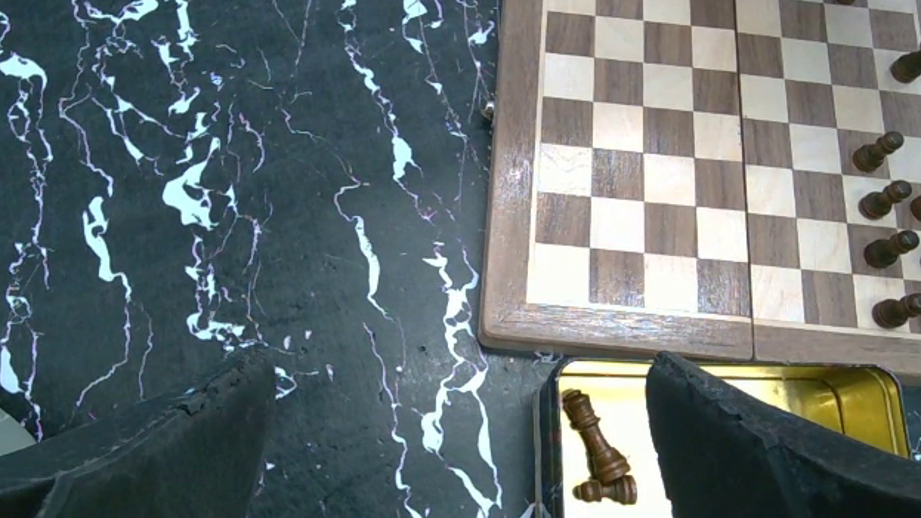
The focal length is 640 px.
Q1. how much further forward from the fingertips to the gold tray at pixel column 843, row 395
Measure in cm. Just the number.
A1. 9

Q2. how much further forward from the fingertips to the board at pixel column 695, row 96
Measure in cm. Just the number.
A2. 25

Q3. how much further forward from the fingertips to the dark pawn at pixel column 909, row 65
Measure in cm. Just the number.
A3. 26

